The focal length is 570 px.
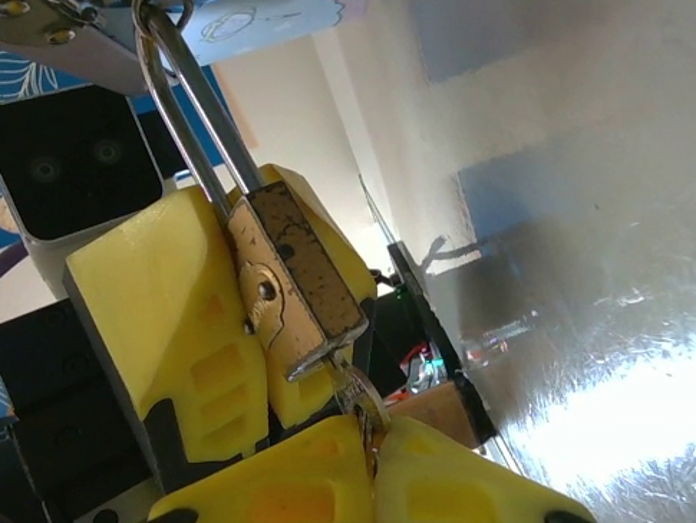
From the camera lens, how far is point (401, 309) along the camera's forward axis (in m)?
0.460

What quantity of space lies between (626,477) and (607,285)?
0.164 feet

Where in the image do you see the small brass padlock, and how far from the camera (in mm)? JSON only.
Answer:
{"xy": [292, 265], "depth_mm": 83}

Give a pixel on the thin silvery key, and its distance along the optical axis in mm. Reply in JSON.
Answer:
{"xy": [356, 400], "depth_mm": 90}

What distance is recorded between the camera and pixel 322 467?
7.5cm

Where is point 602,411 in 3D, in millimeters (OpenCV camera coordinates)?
(50, 29, 110)

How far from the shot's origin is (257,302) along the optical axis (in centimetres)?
9.2

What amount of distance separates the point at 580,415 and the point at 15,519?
0.180m

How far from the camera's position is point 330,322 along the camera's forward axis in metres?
0.081

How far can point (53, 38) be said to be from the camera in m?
0.105

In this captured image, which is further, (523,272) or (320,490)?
(523,272)

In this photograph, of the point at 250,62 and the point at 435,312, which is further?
the point at 250,62

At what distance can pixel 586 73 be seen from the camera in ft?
0.218

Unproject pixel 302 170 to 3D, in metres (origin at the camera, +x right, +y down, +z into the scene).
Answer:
(-0.060, -0.120, 0.742)

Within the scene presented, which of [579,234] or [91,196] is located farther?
[91,196]

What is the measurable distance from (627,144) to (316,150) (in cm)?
68.7

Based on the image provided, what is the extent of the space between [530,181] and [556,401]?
0.070m

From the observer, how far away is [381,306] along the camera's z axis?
46.9cm

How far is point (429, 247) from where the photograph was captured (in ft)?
0.976
